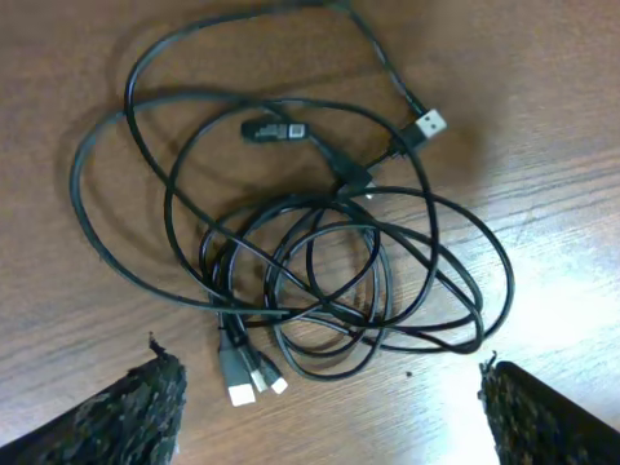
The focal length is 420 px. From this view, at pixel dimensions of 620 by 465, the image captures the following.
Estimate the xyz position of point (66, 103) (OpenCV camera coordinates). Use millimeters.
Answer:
(-114, -61, 207)

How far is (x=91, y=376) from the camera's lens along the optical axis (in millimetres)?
232

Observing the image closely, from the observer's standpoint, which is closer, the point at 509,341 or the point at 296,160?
the point at 296,160

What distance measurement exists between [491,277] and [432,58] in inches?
5.85

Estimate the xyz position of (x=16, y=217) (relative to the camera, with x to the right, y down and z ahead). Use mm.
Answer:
(-140, -7, 211)

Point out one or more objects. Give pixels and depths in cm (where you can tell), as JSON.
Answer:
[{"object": "silver plug", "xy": [428, 125], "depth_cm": 24.3}, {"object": "cables", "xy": [313, 203]}]

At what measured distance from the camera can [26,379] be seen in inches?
8.87

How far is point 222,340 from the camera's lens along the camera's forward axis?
9.62 inches

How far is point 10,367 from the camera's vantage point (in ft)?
0.731

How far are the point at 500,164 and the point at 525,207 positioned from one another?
37 mm

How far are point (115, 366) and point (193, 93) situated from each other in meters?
0.150

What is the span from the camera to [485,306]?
28.3 cm

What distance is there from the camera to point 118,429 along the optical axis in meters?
0.073

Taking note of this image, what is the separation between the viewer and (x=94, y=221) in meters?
0.219

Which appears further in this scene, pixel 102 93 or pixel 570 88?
pixel 570 88

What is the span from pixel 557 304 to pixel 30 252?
1.098 ft

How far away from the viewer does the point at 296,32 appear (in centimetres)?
22.3

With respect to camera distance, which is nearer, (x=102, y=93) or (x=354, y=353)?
(x=102, y=93)
